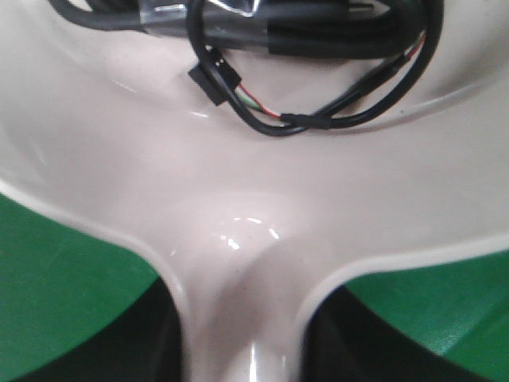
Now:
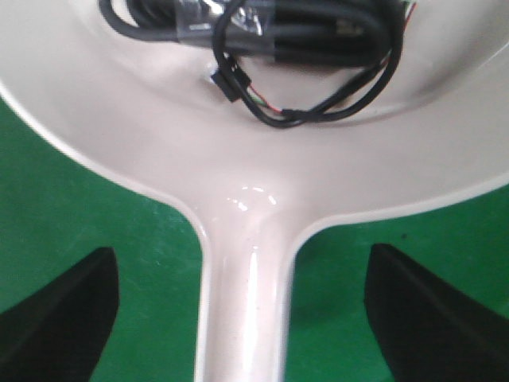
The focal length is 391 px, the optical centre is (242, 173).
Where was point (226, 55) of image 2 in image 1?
[208, 47]
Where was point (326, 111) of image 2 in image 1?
[336, 115]
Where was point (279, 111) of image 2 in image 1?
[277, 116]
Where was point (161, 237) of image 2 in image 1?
hidden
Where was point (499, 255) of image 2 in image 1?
out of view
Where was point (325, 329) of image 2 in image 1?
hidden
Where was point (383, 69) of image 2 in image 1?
[408, 63]
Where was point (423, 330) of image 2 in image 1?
on the gripper
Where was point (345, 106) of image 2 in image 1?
[358, 108]
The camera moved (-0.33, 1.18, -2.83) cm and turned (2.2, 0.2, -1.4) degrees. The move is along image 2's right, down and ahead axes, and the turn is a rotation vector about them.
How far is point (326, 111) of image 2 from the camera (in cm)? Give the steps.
Match in image 1: (336, 115)
Lens distortion: small
Without the rotation = (336, 115) rotated by (-2.2, -0.2, 1.4) degrees = (335, 133)
Shift in y = 133 - 111 = 22 px
Pixels from centre = 133 - 173 = -40 px
Depth = (focal length * move down - pixels from centre * move ahead) / shift = (391 * 1.18 - (-40) * (-2.83)) / 22 = (461.38 - 113.2) / 22 = 348.18 / 22 = 15.8 cm
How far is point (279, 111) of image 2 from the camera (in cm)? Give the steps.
Match in image 1: (277, 116)
Lens distortion: small
Without the rotation = (277, 116) rotated by (-2.2, -0.2, 1.4) degrees = (277, 132)
Shift in y = 132 - 111 = 21 px
Pixels from centre = 132 - 173 = -41 px
Depth = (focal length * move down - pixels from centre * move ahead) / shift = (391 * 1.18 - (-41) * (-2.83)) / 21 = (461.38 - 116.03) / 21 = 345.35 / 21 = 16.4 cm
